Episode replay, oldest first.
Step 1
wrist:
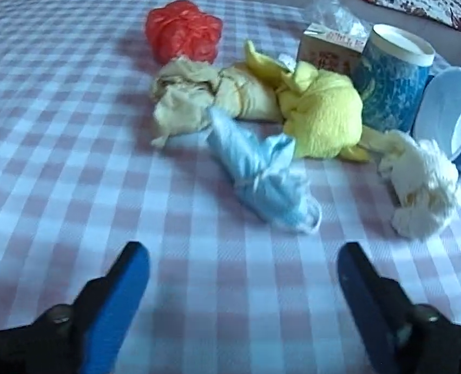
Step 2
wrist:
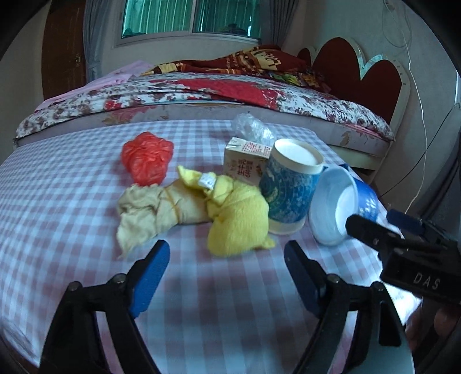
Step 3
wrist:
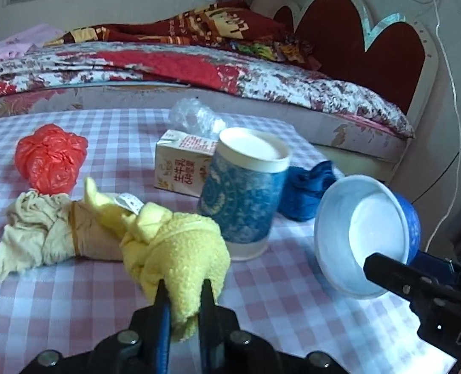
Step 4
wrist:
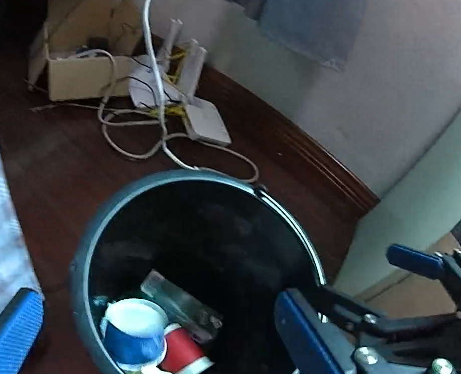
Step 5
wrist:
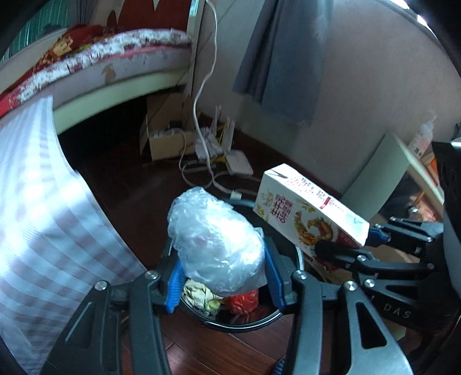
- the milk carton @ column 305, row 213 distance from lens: 13.6 centimetres
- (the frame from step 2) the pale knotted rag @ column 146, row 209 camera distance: 15.1 centimetres
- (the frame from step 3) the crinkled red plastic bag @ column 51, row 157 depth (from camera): 19.4 centimetres
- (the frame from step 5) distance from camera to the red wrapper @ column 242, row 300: 31.5 centimetres
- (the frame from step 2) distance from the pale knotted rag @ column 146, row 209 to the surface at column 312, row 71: 156.8 centimetres
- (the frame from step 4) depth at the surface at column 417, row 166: 63.4 centimetres
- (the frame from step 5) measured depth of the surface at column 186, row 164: 72.8 centimetres
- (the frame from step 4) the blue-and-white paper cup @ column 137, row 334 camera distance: 28.5 centimetres
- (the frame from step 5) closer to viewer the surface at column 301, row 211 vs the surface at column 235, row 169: the surface at column 301, row 211
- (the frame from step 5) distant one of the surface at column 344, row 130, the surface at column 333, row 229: the surface at column 344, row 130
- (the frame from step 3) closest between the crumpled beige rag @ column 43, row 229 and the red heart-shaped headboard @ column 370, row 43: the crumpled beige rag
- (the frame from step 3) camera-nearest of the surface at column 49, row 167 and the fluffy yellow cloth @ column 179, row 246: the fluffy yellow cloth @ column 179, row 246
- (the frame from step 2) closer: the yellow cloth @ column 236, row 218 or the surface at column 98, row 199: the yellow cloth @ column 236, row 218
